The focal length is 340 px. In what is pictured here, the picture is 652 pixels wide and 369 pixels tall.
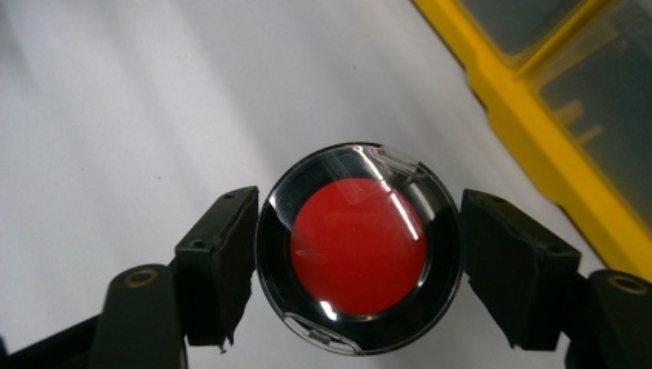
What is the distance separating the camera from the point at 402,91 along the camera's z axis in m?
0.193

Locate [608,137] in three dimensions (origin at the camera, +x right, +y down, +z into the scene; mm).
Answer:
(123, -20, 145)

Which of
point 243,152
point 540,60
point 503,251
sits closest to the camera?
point 503,251

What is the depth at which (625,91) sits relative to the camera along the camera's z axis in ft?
0.425

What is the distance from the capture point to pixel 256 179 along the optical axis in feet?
0.595

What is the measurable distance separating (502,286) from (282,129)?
14.0cm

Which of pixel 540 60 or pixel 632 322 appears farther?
pixel 540 60

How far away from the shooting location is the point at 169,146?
186 mm

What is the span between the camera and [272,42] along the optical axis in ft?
0.660

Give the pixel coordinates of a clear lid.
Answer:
(357,246)

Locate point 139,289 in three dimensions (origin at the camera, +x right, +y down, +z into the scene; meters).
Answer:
(-0.033, 0.019, 0.059)

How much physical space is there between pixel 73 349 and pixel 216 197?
4.90 inches

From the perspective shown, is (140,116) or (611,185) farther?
(140,116)

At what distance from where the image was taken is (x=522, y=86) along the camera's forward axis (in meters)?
0.167

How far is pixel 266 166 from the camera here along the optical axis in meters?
0.183

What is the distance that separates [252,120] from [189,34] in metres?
0.071

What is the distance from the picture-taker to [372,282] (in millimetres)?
83

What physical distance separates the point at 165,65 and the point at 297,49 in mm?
79
